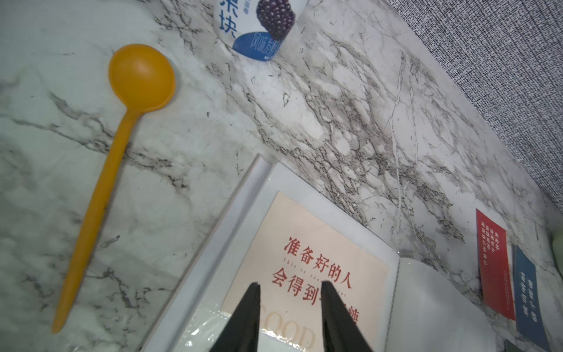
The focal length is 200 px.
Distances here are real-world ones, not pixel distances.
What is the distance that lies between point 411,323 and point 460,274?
0.15 metres

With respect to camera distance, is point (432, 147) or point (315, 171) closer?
point (315, 171)

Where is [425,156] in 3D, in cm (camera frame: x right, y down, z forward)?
(21.0, -3.3, 30.1)

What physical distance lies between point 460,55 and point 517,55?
88mm

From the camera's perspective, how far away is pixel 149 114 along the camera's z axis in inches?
5.81

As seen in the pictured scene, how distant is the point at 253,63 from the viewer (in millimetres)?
199

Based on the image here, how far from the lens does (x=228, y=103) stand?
0.582 feet

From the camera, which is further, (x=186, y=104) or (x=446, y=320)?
(x=446, y=320)

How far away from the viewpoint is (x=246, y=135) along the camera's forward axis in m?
0.18

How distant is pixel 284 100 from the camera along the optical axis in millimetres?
206

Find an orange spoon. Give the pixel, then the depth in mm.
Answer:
(119,151), 128 mm

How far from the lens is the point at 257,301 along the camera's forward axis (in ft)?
0.27

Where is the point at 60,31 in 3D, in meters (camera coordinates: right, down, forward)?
(-0.155, -0.095, 0.135)

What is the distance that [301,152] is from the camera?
20.1 cm

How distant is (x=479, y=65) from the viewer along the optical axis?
40.7cm

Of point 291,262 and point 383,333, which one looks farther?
point 383,333
